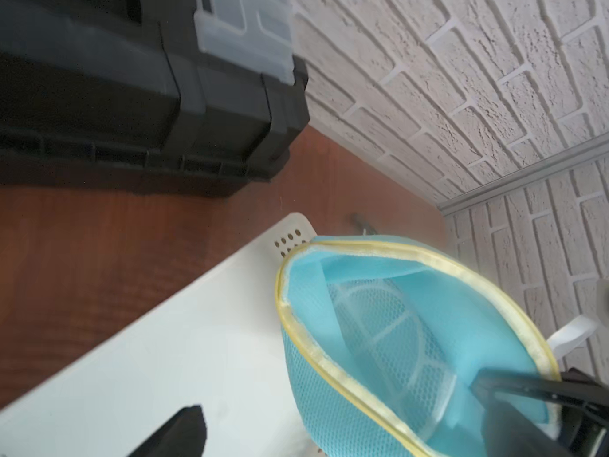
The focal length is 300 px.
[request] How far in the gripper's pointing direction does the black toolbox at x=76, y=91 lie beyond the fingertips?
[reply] 13.4 centimeters
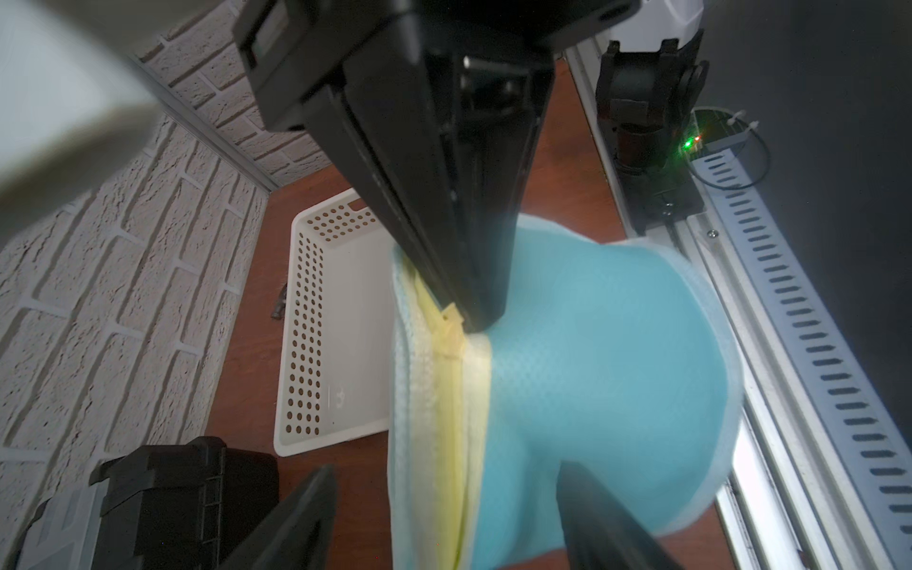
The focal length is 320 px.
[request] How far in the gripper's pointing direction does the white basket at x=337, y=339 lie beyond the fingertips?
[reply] 36.1 centimeters
